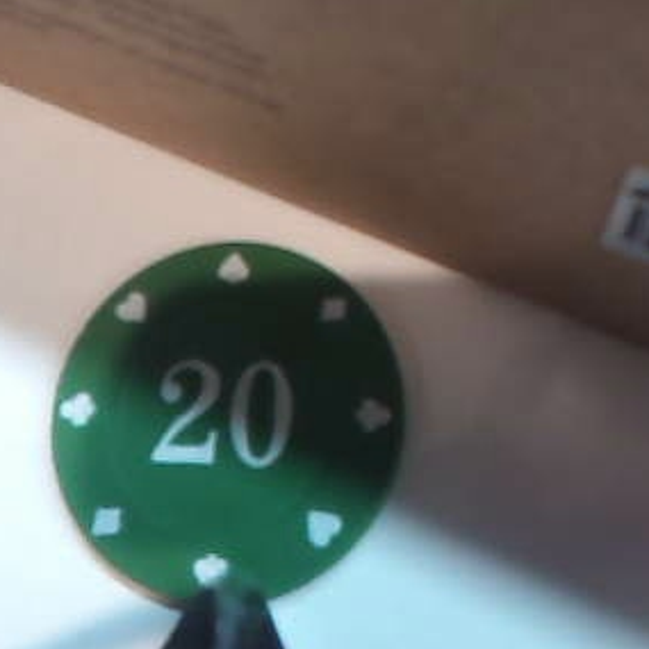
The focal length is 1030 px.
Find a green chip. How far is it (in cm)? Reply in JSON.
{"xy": [231, 406], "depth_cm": 11.2}
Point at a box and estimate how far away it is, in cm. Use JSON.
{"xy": [508, 80], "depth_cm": 7.1}
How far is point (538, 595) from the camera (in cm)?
10.3
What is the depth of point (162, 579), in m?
0.11
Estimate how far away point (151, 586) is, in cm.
10.7
